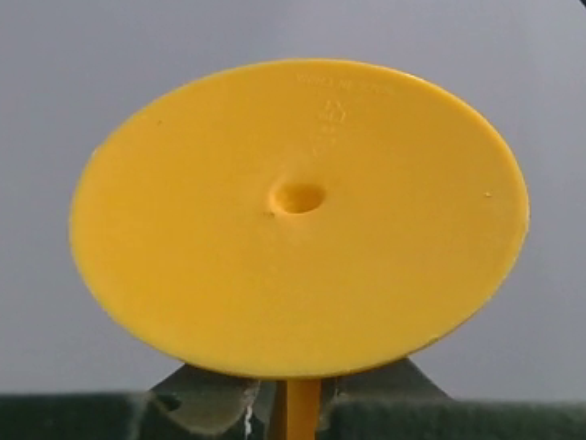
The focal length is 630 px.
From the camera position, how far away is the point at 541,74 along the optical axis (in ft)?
2.206

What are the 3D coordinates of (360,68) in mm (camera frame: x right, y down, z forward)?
(14, -30, 124)

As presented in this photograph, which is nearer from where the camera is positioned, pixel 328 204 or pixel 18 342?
pixel 328 204

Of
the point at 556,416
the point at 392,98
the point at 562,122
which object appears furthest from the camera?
the point at 562,122

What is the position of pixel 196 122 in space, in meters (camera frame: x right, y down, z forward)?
(-0.018, -0.018, 0.119)

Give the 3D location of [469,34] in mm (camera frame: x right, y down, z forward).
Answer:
(194, -204, 672)

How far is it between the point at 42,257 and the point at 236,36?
32.0 centimetres

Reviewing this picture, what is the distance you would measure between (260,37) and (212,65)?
0.196 feet

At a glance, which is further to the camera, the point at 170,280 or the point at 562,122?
the point at 562,122

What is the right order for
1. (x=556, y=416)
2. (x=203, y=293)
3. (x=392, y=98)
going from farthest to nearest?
1. (x=392, y=98)
2. (x=203, y=293)
3. (x=556, y=416)

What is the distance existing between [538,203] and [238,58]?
364 mm

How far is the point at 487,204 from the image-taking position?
101 mm

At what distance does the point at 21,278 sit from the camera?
707 millimetres

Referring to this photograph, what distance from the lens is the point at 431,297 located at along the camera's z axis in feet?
0.300

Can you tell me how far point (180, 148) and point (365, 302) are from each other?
4.6cm

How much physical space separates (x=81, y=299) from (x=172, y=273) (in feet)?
2.130

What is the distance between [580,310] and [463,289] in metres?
0.663

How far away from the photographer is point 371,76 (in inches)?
4.80

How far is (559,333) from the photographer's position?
68.0 cm

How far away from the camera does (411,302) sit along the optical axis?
0.091 metres

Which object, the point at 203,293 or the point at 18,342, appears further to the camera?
the point at 18,342

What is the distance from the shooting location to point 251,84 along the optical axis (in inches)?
4.87

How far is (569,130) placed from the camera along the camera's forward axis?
2.208ft
